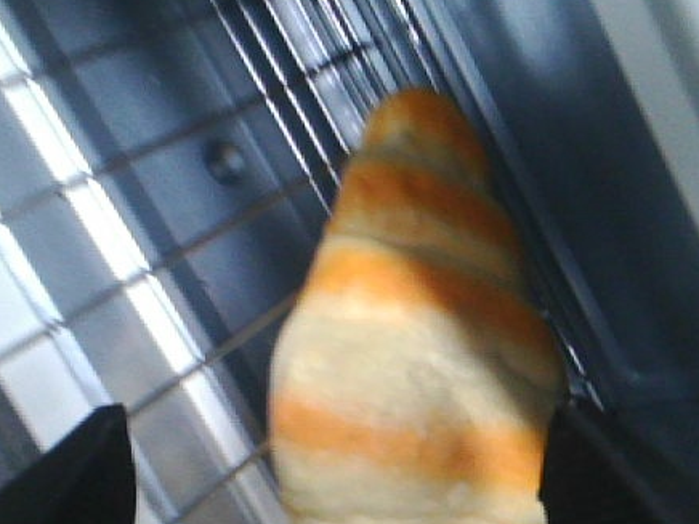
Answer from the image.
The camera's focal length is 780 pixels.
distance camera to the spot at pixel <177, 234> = 8.7 in
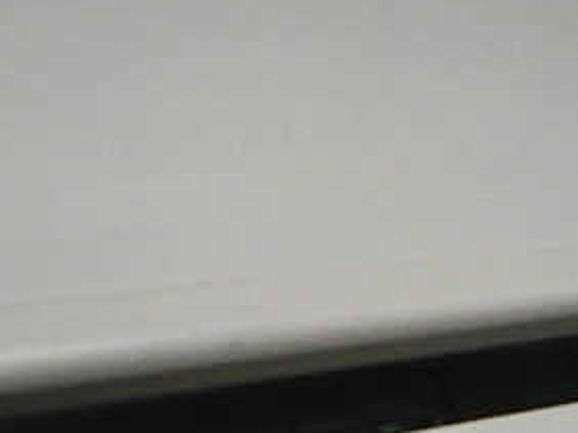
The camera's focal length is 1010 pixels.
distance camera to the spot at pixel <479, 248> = 6.9 in
